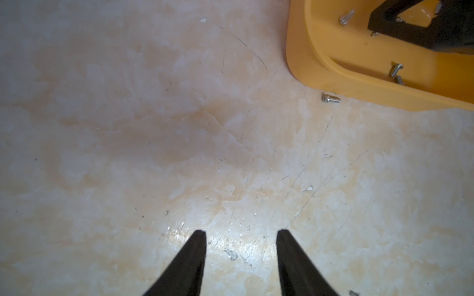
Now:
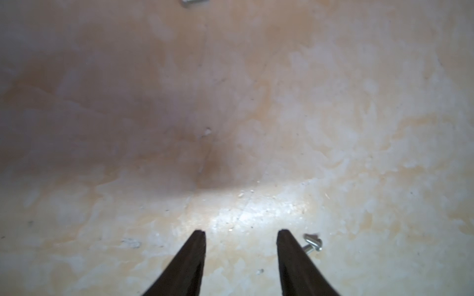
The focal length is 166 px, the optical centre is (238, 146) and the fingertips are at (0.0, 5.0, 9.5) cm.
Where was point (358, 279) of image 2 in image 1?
out of view
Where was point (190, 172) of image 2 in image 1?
[289, 213]
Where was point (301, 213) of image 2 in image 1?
[352, 272]
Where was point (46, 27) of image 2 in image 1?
[236, 81]
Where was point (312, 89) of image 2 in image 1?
[383, 183]
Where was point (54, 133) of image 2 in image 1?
[212, 151]
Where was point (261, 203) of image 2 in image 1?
[328, 255]
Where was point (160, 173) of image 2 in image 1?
[269, 207]
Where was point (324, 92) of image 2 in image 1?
[389, 188]
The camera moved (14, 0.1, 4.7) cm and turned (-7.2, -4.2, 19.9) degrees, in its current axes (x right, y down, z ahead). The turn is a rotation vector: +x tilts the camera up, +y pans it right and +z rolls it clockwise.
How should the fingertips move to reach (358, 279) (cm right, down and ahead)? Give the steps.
Same point in image 1: out of view, so can't triangulate
Estimated depth ≈ 18.4 cm
Right of the camera ≈ 13.2 cm
Down from the camera ≈ 13.9 cm
From the fingertips = (right, down, depth) - fingertips = (13.2, 13.9, 18.4) - (0.0, 5.0, 9.5) = (13.2, 8.9, 8.9) cm
If I closed now, would that point be between the fingertips? no
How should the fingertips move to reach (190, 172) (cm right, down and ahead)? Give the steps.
Same point in image 1: (289, 213)
Lens distortion: small
Without the rotation = (289, 213) rotated by (7.2, 4.2, -19.9) degrees = (317, 169)
Disparity in x = 317 - 190 = 127 px
Pixels from centre = 317 - 238 = 79 px
Depth = (focal length * move right - pixels from centre * move ahead) / disparity = (166 * 14 - 79 * 4.7) / 127 = (2324 - 371.3) / 127 = 1952.7 / 127 = 15.4 cm
Right of the camera = (x - centre x) * depth / focal length = (190 - 238) * 15.4 / 166 = -4.5 cm
Down from the camera = (y - centre y) * depth / focal length = (172 - 146) * 15.4 / 166 = 2.4 cm
From the fingertips = (right, down, depth) - fingertips = (-4.5, 2.4, 15.4) - (0.0, 5.0, 9.5) = (-4.5, -2.6, 5.9) cm
If I closed now, would that point be between the fingertips? no
